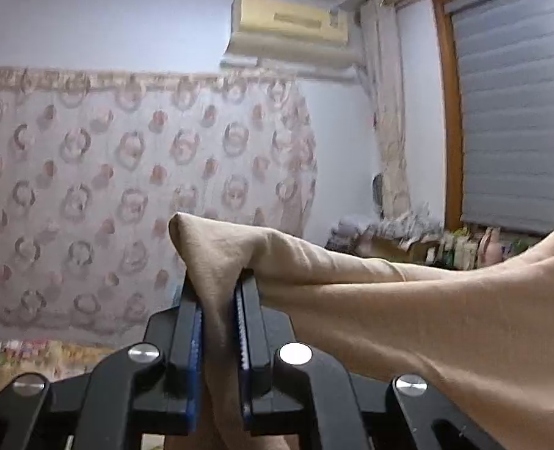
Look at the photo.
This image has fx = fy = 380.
Q: How far off is the spot at pixel (248, 32) from the patterned curtain @ (115, 181)?
A: around 1.17 m
Q: From where this photo was taken, how far away is the patterned curtain @ (115, 181)?
A: around 1.93 m
Q: For the spot at pixel (47, 265) and the spot at pixel (398, 5), whose distance to the camera is larger?
A: the spot at pixel (398, 5)
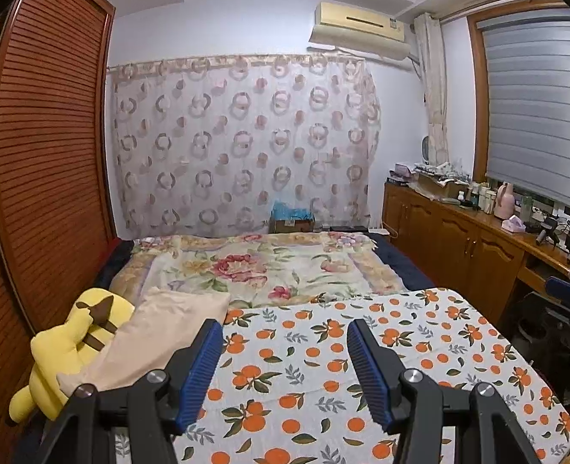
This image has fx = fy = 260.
Q: How far off is the wooden cabinet @ (458, 242) from the floral blanket @ (266, 272)?
A: around 1.20 m
Q: From where this photo was taken, how far away is the cardboard box @ (290, 222)?
A: around 2.02 m
Q: For the beige folded garment @ (160, 339) and the wooden cabinet @ (458, 242), whose distance to the camera is larger?
A: the wooden cabinet
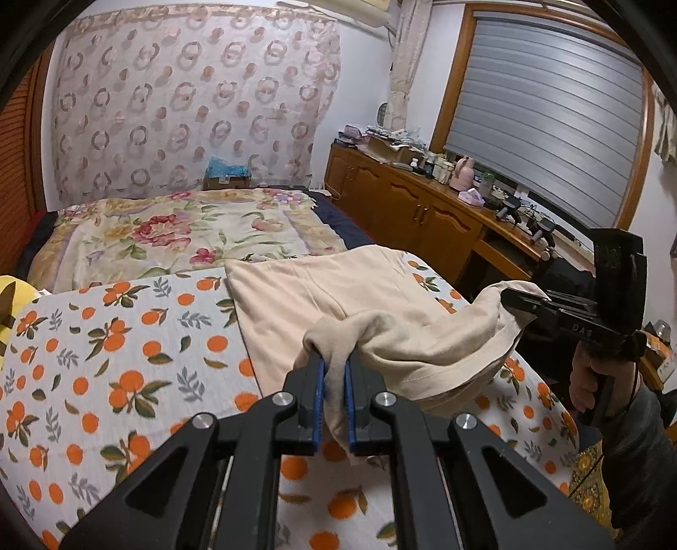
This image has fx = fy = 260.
Q: How far off is the spot at pixel (188, 97) from the beige shirt @ (321, 296)?
A: around 1.86 m
Q: From where this photo was taken, how far away is the spot at pixel (272, 227)?
A: around 1.04 m
Q: For the beige shirt @ (321, 296) and the spot at pixel (509, 205), whose distance to the camera is larger?
A: the spot at pixel (509, 205)
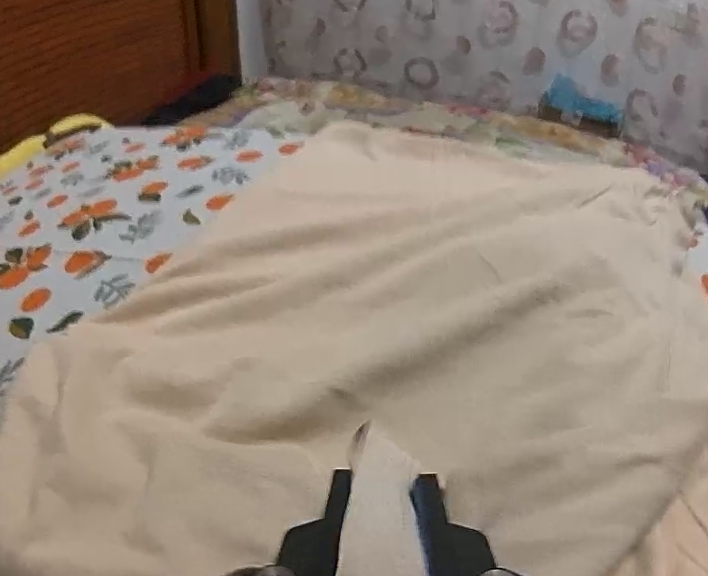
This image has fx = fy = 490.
Q: How far off is the spot at pixel (313, 351) from the cream garment @ (411, 309)?
A: around 0.05 m
Q: From where this photo was taken, how far away is the spot at pixel (707, 127)?
A: around 1.51 m
Q: For the spot at pixel (24, 462) and the cream garment @ (411, 309), whose distance to the camera is larger?
A: the cream garment @ (411, 309)
